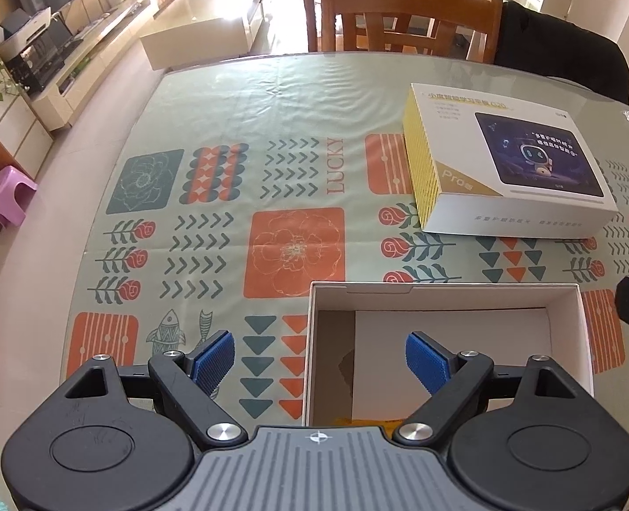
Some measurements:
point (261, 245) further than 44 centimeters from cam no
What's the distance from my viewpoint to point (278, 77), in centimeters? The depth is 47.5 centimeters.
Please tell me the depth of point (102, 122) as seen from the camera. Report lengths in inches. Somewhere near 65.5 inches.
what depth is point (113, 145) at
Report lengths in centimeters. 153.5 centimeters.
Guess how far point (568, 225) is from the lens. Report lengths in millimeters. The depth is 292 millimeters.
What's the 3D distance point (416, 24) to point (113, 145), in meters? Around 1.641 meters, point to point.
